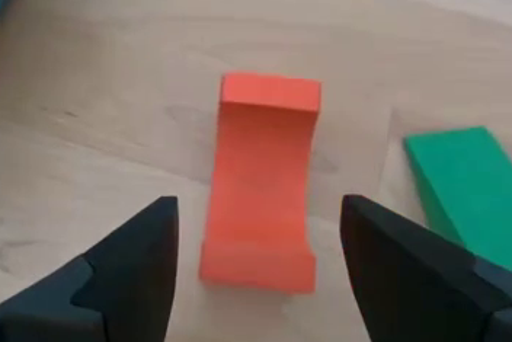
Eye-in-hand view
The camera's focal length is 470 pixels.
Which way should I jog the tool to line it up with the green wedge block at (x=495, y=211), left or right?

right

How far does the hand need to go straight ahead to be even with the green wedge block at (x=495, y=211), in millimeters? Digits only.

25

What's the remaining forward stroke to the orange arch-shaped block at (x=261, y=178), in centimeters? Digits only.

3.4

